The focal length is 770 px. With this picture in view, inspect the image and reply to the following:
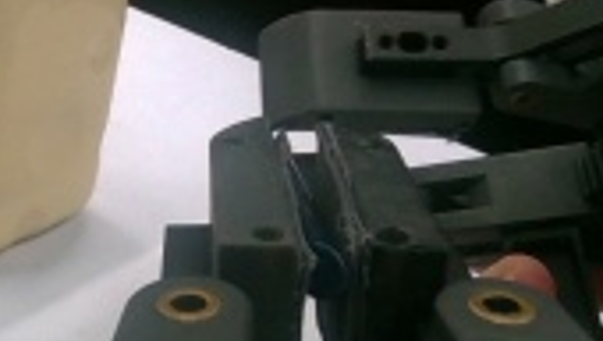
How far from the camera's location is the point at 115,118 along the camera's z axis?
41.1 centimetres

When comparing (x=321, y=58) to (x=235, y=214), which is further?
(x=321, y=58)

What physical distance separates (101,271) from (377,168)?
207mm

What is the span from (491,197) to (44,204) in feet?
0.538

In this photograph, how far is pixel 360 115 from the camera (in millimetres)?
171

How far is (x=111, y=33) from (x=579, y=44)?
16.6cm

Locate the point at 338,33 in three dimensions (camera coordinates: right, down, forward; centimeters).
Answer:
(0.8, -3.1, 17.6)

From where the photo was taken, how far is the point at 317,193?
0.361 ft

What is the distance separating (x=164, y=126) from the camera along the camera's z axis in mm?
418

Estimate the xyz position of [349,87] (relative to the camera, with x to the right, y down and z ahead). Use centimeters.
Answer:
(1.0, -1.8, 17.1)

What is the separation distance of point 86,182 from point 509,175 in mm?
169

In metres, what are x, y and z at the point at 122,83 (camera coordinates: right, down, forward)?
(-0.108, -0.052, 0.455)

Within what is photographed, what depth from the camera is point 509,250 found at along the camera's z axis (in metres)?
0.196

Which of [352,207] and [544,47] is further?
[544,47]

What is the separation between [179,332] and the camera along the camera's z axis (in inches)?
2.84

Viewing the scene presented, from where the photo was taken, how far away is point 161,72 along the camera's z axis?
0.487 m

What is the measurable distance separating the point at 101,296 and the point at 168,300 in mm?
209

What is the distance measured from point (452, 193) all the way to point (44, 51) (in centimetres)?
13.5

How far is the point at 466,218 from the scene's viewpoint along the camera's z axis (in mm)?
196

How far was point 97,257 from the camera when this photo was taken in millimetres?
296
